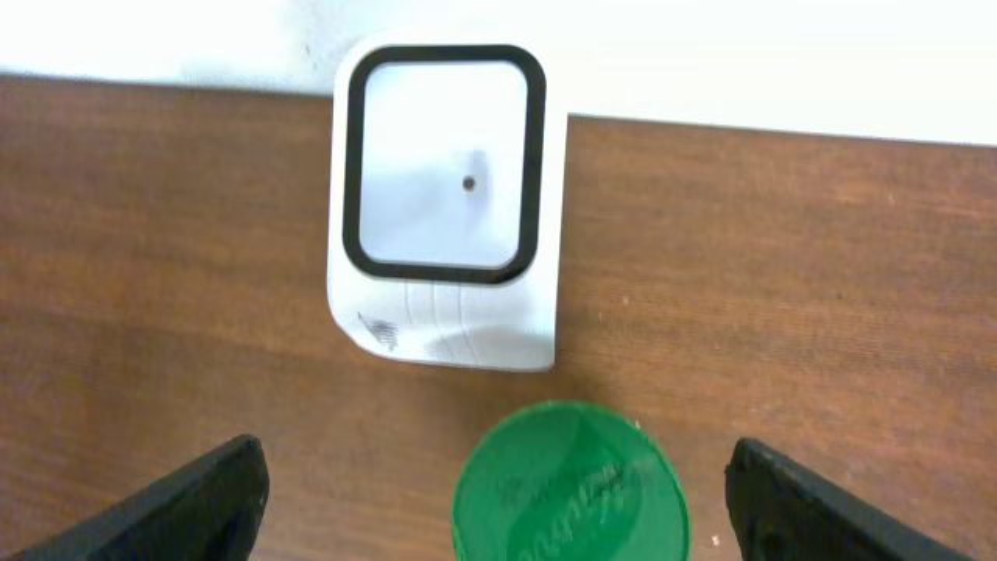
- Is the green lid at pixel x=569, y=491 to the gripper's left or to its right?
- Right
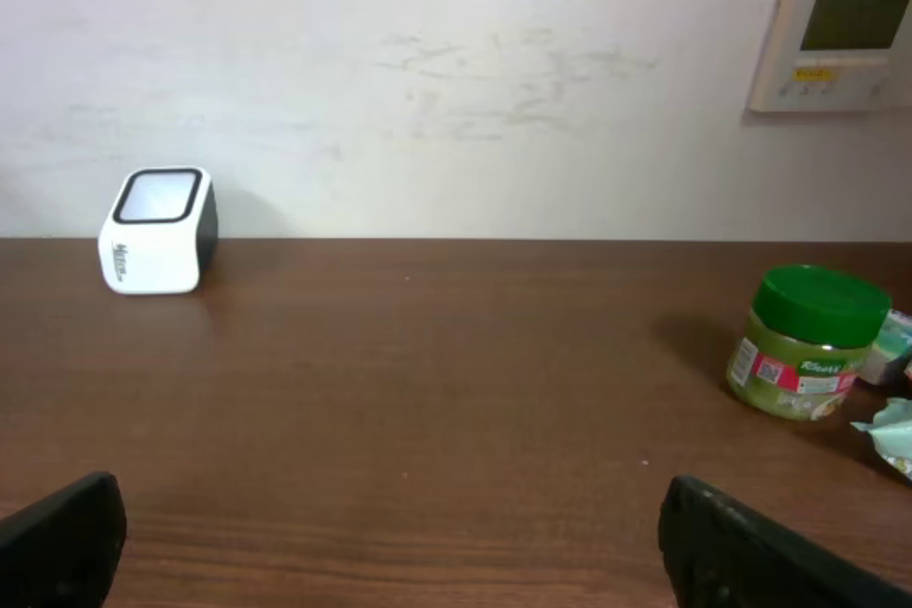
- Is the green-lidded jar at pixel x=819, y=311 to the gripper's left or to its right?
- Right
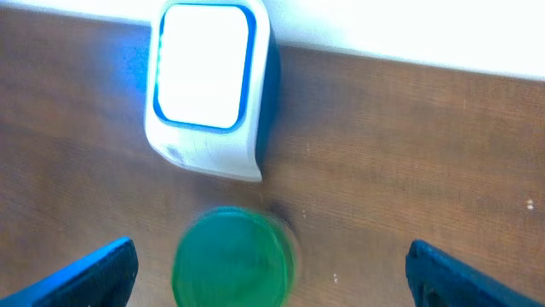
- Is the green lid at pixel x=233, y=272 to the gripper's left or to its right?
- Left
